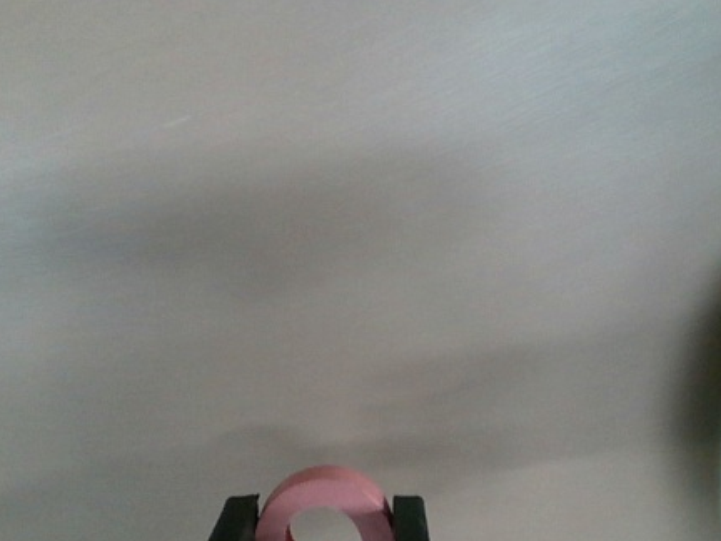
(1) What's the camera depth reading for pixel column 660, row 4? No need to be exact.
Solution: Estimated at 17cm.
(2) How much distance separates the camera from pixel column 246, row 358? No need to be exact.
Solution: 20cm or so.
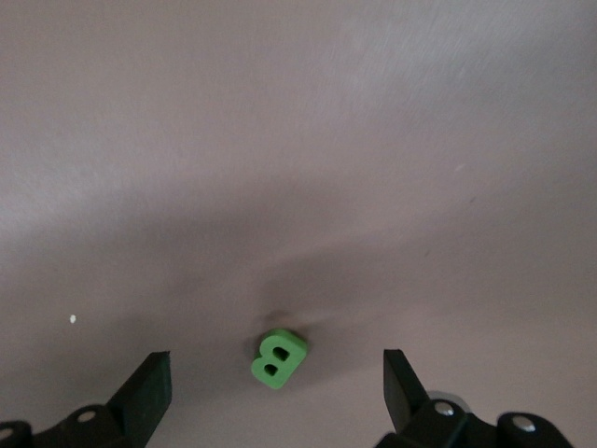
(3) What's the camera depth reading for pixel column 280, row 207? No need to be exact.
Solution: Estimated at 19cm.
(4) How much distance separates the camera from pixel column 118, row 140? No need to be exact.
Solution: 19cm or so.
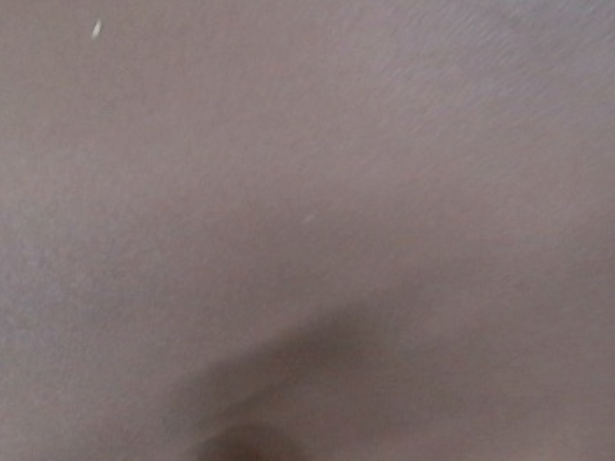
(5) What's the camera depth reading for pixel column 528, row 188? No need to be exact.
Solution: Estimated at 16cm.
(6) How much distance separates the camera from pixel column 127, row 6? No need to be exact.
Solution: 16cm or so.
